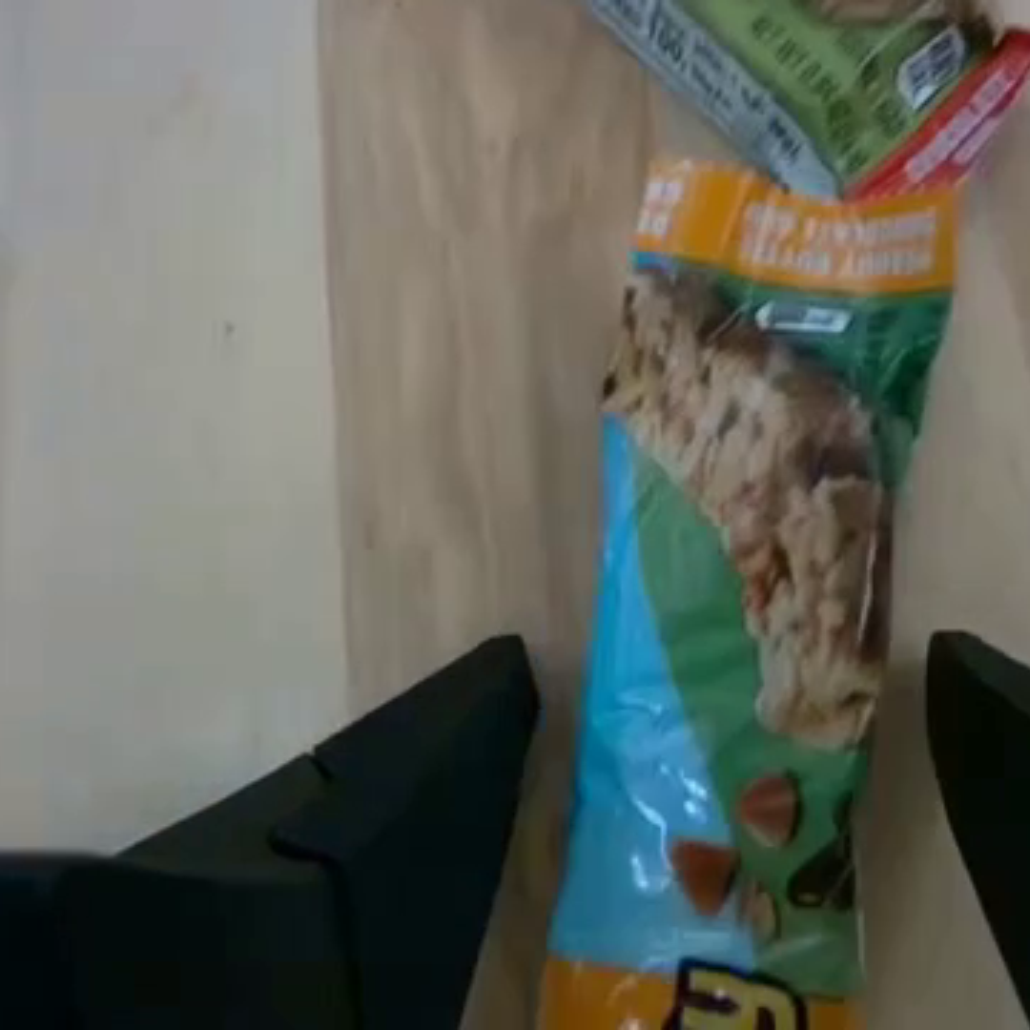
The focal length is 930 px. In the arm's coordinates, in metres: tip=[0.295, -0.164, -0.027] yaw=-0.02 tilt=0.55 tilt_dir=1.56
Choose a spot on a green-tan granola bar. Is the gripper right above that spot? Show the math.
Green-tan granola bar: pixel (762, 645)
Going straight down, the gripper lands at: (730, 686)
Gap right in the picture ≈ 0.001 m
Gap up in the picture ≈ 0.003 m
Picture right, in the arm's axes = (cos(yaw), sin(yaw)) = (cos(-0.02), sin(-0.02)) = (1.000, -0.020)
Picture up, in the arm's axes = (-sin(yaw), cos(yaw)) = (0.020, 1.000)
Move = gap right × picture right + gap up × picture up = 0.001 × (1.000, -0.020) + 0.003 × (0.020, 1.000) = (0.001, 0.003) m
New position = tip + move = (0.295, -0.164) + (0.001, 0.003) = (0.296, -0.161) m
Length of the move = √(0.001² + 0.003²) = 0.003 m
Lined up (within 0.02 m)? 0.003 < 0.02, so yes
